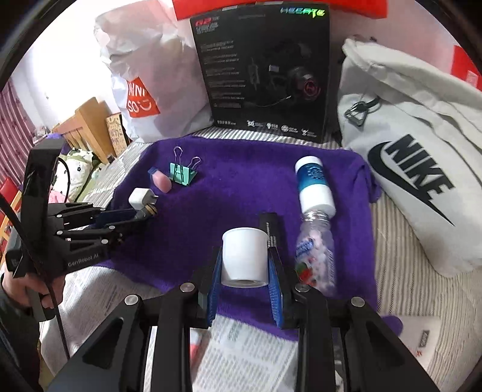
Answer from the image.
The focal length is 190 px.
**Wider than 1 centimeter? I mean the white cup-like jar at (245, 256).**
yep

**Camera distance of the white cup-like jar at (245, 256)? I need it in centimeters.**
Approximately 10 centimeters.

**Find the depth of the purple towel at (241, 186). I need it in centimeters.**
I'd estimate 24 centimeters.

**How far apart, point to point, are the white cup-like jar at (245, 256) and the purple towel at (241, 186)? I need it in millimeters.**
Roughly 152 millimeters.

